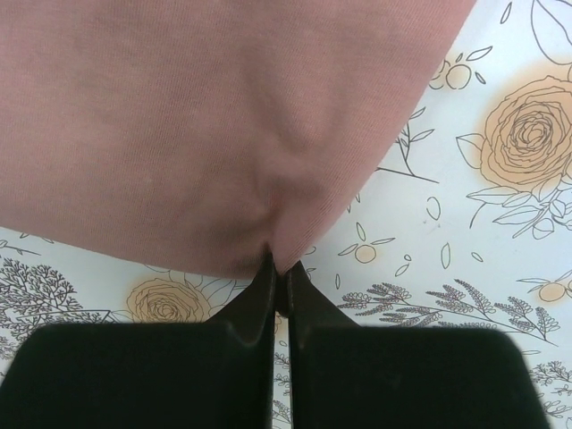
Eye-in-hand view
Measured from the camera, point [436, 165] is 0.133 m away.
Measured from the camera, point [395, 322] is 0.169 m away.
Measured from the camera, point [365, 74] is 0.111 m away.
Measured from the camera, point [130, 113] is 0.121 m away.
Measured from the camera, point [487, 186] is 0.136 m away.
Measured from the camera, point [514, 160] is 0.131 m away.
